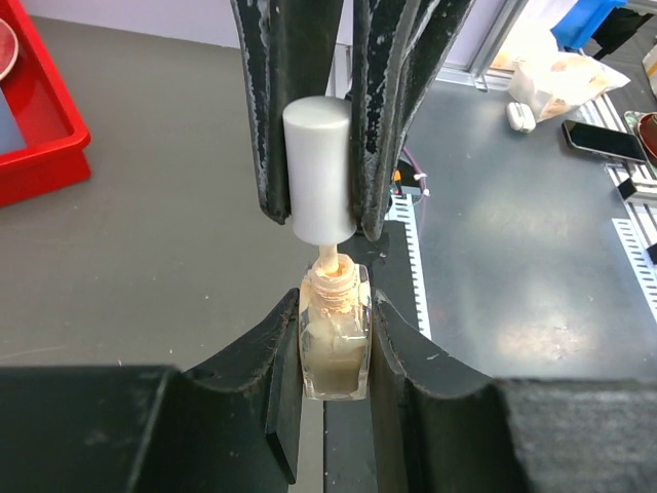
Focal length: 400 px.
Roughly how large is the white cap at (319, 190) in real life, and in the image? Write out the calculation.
Real size ≈ 3.3 cm
Edge pixels: (316, 96), (322, 244)
Size in pixels = √((322 - 316)² + (244 - 96)²) = 148 px
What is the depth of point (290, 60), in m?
0.081
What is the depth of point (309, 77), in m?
0.093
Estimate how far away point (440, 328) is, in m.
0.487
